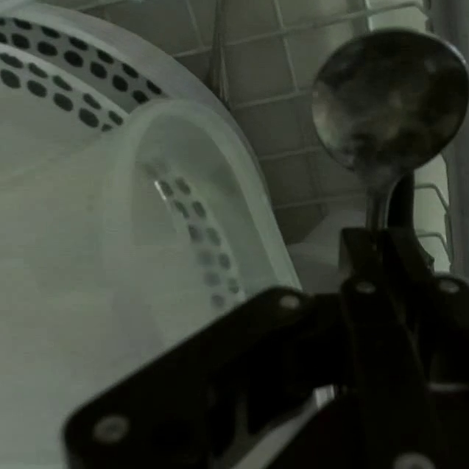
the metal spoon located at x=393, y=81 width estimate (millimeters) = 42
